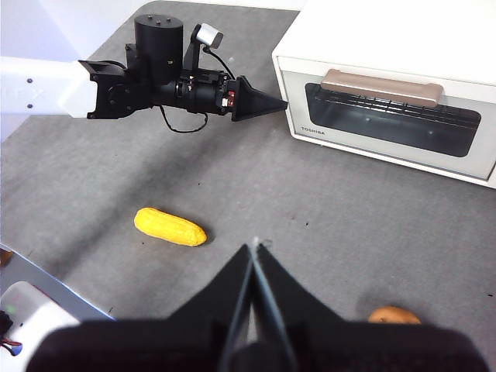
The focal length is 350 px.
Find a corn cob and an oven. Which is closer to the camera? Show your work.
Corn cob: pixel (171, 228), depth ≈ 55.2 cm
Oven: pixel (387, 39), depth ≈ 42.9 cm
Depths: 42.9 < 55.2
Answer: oven
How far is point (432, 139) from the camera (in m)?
0.468
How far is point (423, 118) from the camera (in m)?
0.446
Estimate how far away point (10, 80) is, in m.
0.369
